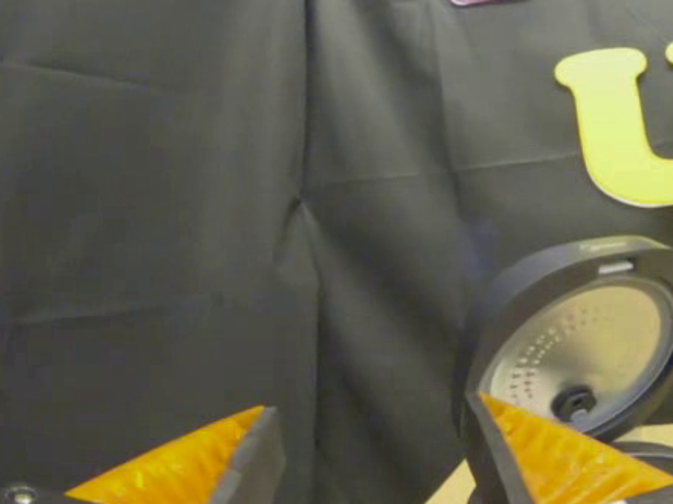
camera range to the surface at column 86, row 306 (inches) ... 25
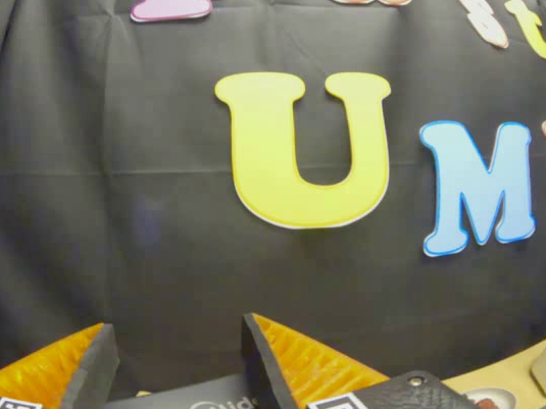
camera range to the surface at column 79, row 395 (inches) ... 3
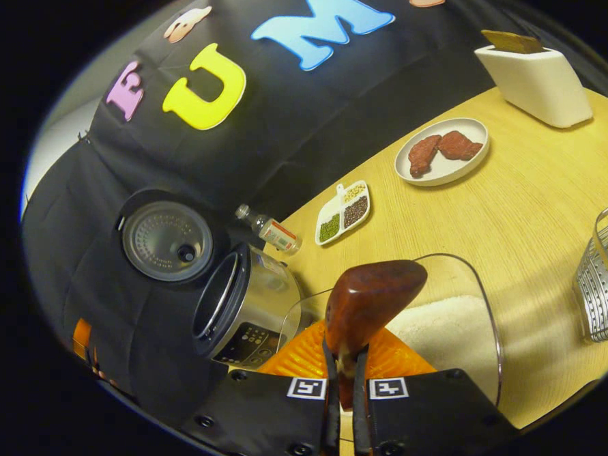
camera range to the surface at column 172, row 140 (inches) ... 28
